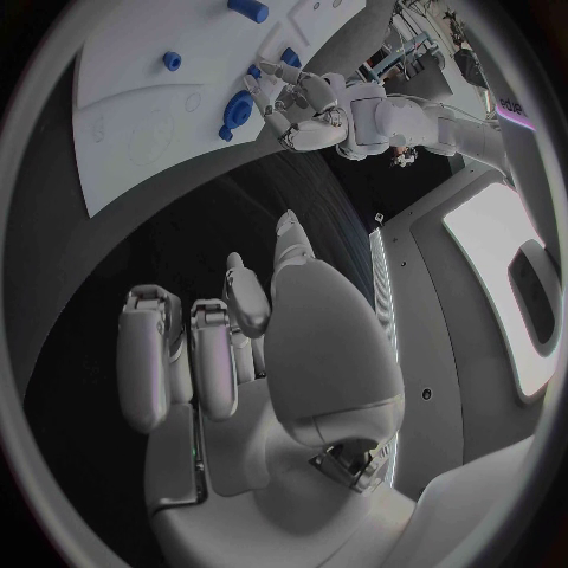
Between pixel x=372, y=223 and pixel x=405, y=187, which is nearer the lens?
Pixel x=405, y=187.
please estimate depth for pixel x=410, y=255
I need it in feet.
Around 5.0 feet.
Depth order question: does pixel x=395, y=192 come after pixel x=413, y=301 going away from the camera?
Yes.
